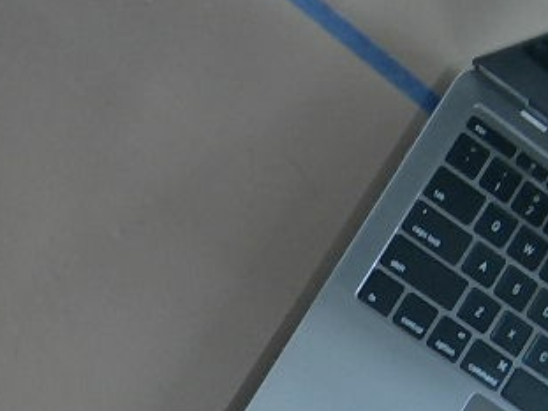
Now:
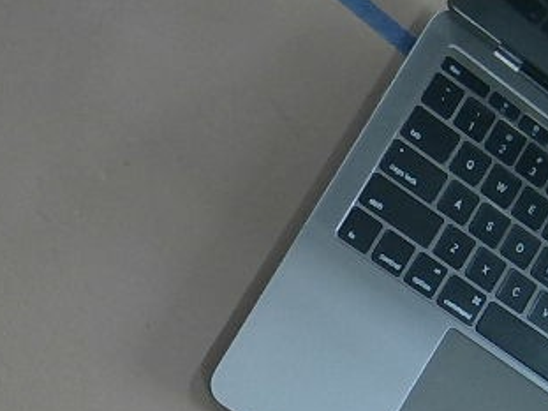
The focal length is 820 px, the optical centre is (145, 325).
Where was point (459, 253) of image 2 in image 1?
[484, 316]
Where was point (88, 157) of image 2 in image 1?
[102, 216]
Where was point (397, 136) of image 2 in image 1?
[420, 197]
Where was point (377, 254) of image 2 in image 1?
[399, 317]
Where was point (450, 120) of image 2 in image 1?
[475, 181]
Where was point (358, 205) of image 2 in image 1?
[379, 267]
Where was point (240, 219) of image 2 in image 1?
[257, 279]
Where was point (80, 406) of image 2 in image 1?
out of view
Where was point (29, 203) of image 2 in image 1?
[41, 262]
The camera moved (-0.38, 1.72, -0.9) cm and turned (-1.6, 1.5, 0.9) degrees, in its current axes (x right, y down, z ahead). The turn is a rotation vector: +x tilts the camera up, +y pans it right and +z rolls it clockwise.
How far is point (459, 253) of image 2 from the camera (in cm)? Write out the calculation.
Match in image 1: (484, 316)
Lens distortion: small
Corrected for the turn = (484, 316) rotated by (1.6, -1.5, -0.9) degrees = (459, 288)
Shift in y = 288 − 253 = 35 px
Pixels from centre = 288 − 325 = -37 px
Depth = (focal length × move down − pixels from centre × move ahead) / shift = (820 × 1.72 − (-37) × (-0.9)) / 35 = (1410.4 − 33.3) / 35 = 1377.1 / 35 = 39.3 cm
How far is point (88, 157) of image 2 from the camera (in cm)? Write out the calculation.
Match in image 1: (102, 216)
Lens distortion: small
Corrected for the turn = (102, 216) rotated by (1.6, -1.5, -0.9) degrees = (78, 193)
Shift in y = 193 − 157 = 36 px
Pixels from centre = 193 − 325 = -132 px
Depth = (focal length × move down − pixels from centre × move ahead) / shift = (820 × 1.72 − (-132) × (-0.9)) / 36 = (1410.4 − 118.8) / 36 = 1291.6 / 36 = 35.9 cm
